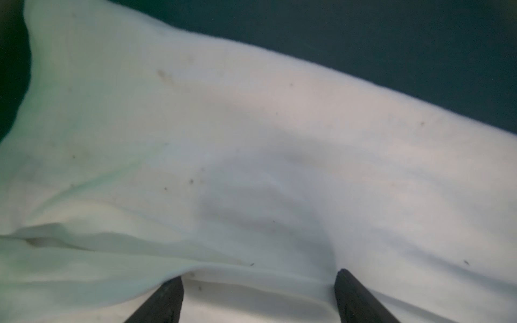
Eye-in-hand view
Distance from the fingertips to the white cloth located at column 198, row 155: 67 mm.
